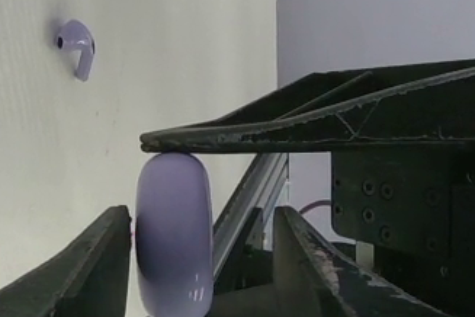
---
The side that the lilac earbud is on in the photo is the left.
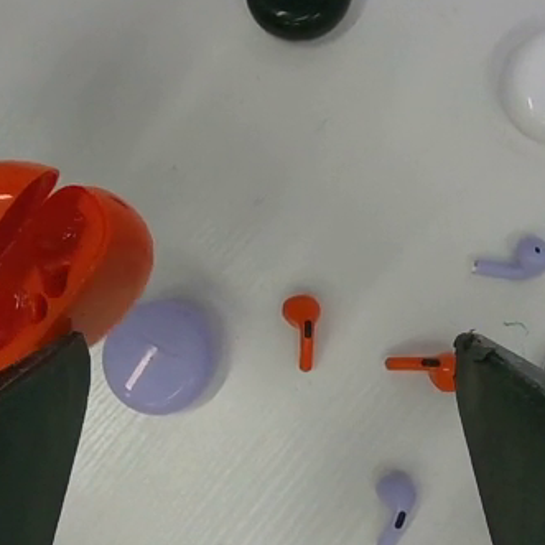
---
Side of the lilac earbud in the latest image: right.
